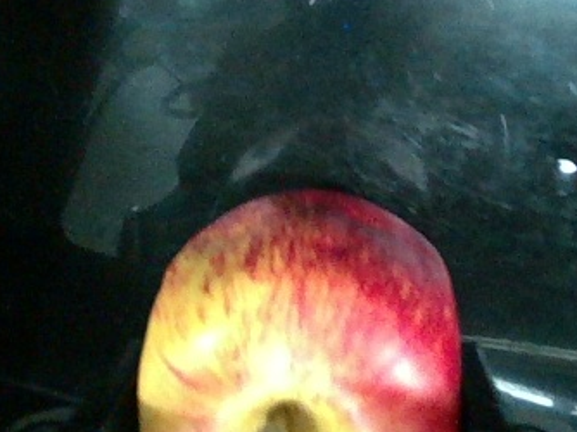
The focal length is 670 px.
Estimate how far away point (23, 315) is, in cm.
18.5
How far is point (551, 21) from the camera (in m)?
0.158
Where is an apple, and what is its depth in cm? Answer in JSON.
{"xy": [301, 368], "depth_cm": 11.7}
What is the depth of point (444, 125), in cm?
16.5
